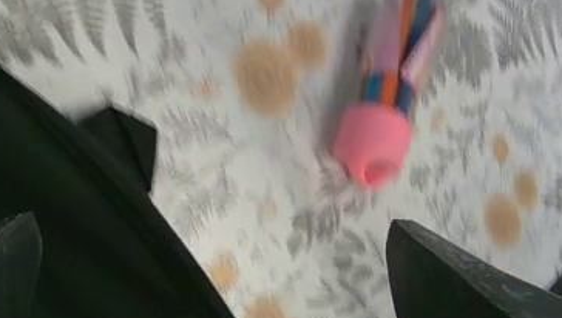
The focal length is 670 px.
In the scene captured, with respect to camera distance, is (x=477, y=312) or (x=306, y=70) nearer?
(x=477, y=312)

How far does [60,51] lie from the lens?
32.4cm

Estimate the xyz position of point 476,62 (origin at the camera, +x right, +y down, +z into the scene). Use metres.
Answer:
(0.146, -0.073, 0.517)

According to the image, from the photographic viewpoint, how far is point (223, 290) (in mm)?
354

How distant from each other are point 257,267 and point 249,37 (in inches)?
5.31

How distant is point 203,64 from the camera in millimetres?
373

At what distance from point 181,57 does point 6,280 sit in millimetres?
255

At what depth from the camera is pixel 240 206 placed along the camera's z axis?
1.217ft

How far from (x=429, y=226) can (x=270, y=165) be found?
132 millimetres

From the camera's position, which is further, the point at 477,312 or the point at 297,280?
the point at 297,280

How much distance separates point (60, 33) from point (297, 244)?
0.580 feet

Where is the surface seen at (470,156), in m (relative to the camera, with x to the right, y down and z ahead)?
(0.135, -0.002, 0.494)

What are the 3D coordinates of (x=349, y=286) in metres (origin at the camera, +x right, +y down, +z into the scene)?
(0.040, 0.077, 0.407)

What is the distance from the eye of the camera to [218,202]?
36.2 cm

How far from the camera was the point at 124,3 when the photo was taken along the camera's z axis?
35.0cm

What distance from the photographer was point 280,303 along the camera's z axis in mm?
375

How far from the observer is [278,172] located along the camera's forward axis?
1.282 ft

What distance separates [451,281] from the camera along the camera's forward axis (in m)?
0.109

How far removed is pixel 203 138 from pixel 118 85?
0.182 feet

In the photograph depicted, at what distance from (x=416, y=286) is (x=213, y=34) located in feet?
0.913
